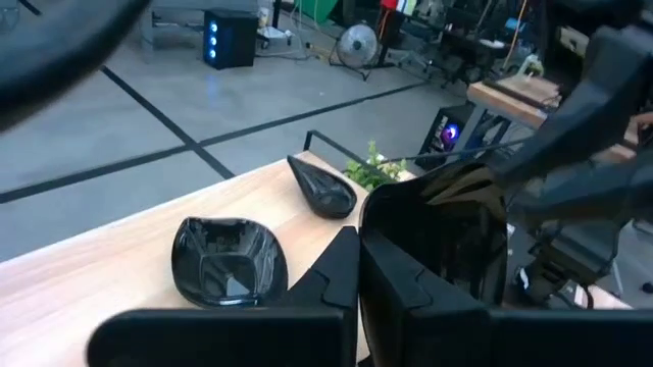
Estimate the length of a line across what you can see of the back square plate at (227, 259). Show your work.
Real size: about 8.5 cm
Opposite edges: (171, 261), (285, 261)
Size in pixels = 285 - 171 = 114 px
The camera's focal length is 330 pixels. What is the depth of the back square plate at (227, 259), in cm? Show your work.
Distance = focal length * real size / size in pixels = 330 * 8.5 / 114 = 24.6 cm
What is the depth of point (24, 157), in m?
1.69
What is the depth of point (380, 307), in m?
0.08
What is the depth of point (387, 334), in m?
0.07
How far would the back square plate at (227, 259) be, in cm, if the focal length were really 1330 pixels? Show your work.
Distance = focal length * real size / size in pixels = 1330 * 8.5 / 114 = 99.2 cm
